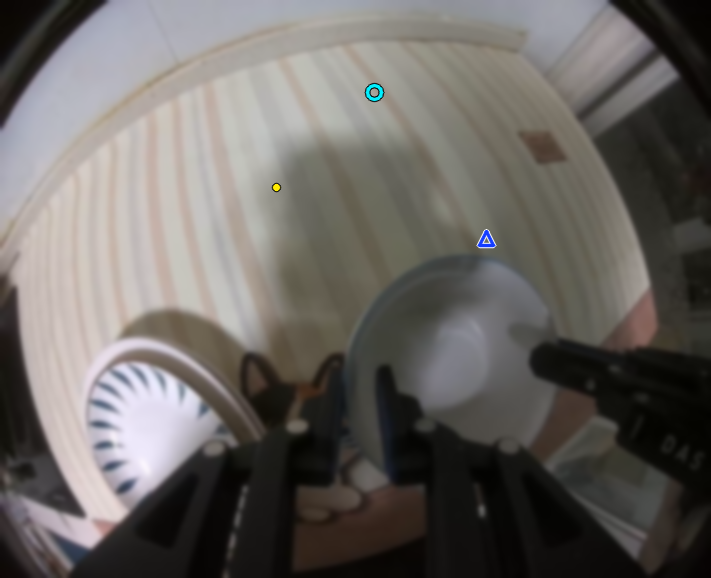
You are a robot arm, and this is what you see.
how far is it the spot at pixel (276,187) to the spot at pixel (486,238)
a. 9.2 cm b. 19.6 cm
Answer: b. 19.6 cm
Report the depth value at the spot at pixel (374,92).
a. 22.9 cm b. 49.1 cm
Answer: a. 22.9 cm
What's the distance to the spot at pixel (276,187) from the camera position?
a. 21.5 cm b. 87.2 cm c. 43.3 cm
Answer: a. 21.5 cm
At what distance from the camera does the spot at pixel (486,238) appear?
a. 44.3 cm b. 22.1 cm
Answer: b. 22.1 cm
